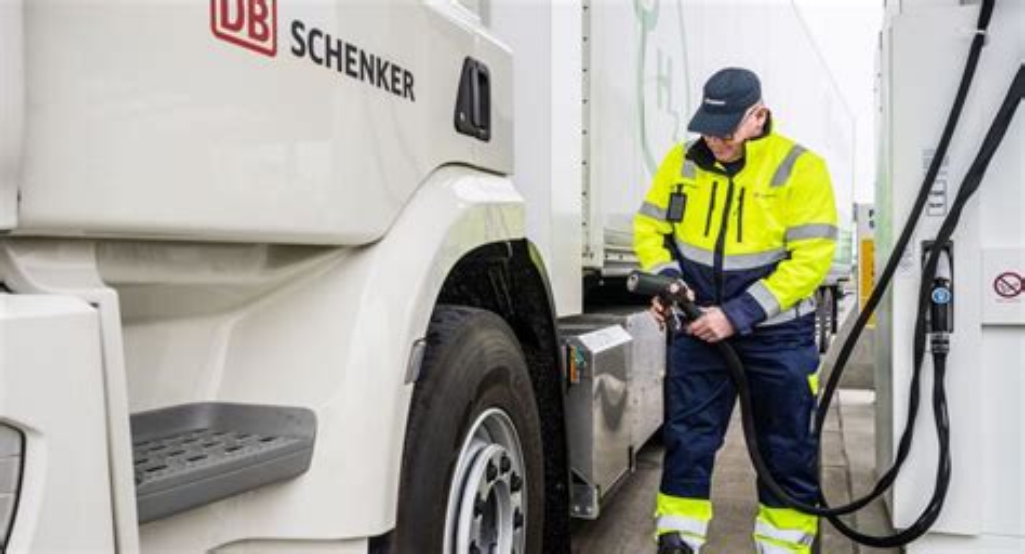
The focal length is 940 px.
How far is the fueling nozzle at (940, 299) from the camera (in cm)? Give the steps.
Edges: (942, 249), (941, 353)
True size ≈ 32.0 cm
Apparent size = √((942 − 941)² + (353 − 249)²) = 104 px
Depth = focal length × true size ÷ apparent size = 940 × 32.0 ÷ 104 = 289.2 cm
